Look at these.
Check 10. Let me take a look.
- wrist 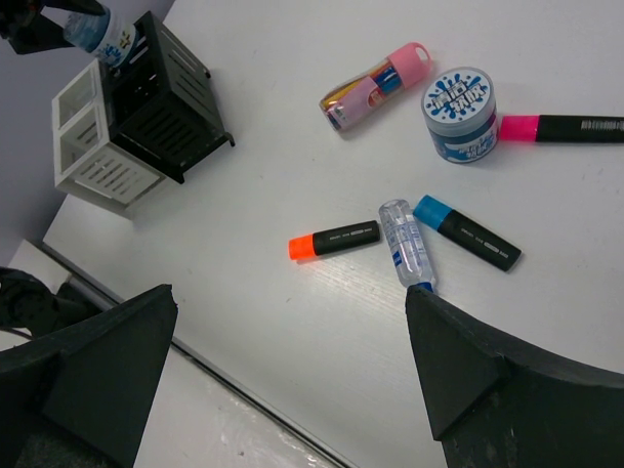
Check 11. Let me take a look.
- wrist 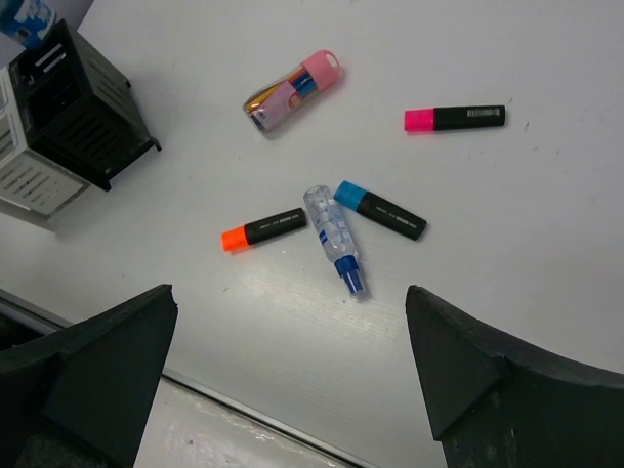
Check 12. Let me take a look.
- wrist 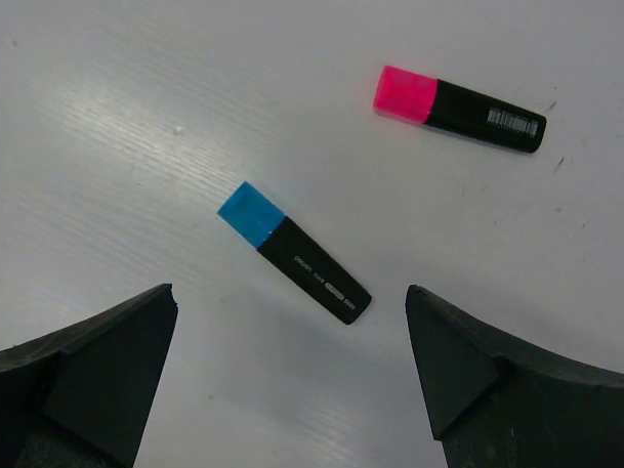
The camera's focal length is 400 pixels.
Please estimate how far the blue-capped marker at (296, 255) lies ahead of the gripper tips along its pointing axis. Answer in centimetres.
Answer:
6.4 centimeters
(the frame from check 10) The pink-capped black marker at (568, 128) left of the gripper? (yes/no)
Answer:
No
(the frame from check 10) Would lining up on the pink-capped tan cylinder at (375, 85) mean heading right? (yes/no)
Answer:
Yes
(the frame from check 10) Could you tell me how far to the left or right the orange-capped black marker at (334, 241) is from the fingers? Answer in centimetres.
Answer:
3.6 centimeters right
